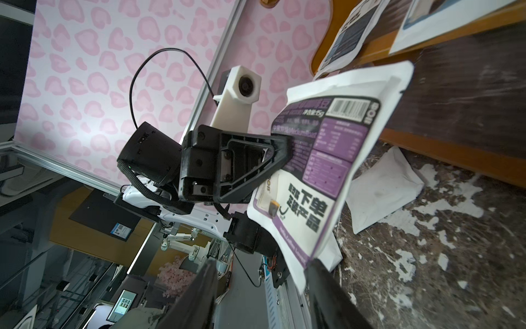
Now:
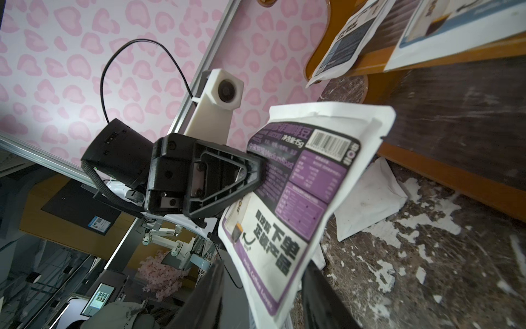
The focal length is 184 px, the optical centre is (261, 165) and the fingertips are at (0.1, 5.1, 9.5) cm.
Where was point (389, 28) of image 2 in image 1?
[393, 14]
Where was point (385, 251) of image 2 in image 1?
[404, 240]
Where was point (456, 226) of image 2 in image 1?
[478, 209]
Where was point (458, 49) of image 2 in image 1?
[463, 22]
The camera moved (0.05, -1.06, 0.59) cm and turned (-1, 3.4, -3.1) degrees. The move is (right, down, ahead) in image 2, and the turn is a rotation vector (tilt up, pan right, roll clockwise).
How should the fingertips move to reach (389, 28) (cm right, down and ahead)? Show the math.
Same point in image 1: (393, 14)
Lens distortion: small
Corrected for the turn = (393, 14) rotated by (1, -3.4, 3.1) degrees = (386, 22)
Shift in y = 22 - 28 = -6 px, too small to triangulate
Depth by eye ≈ 18.8 cm
Right of the camera ≈ 13.2 cm
Down from the camera ≈ -13.0 cm
From the fingertips = (right, down, depth) - fingertips = (13.2, -13.0, 18.8) - (0.1, 5.1, 9.5) = (13.1, -18.1, 9.3) cm
Between the fingers? no
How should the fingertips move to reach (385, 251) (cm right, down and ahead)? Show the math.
Same point in image 1: (404, 240)
Lens distortion: small, but non-square pixels can throw off triangulation
Depth by eye ≈ 24.5 cm
Right of the camera ≈ 16.6 cm
Down from the camera ≈ 10.8 cm
From the fingertips = (right, down, depth) - fingertips = (16.6, 10.8, 24.5) - (0.1, 5.1, 9.5) = (16.5, 5.7, 15.0) cm
Between the fingers? no
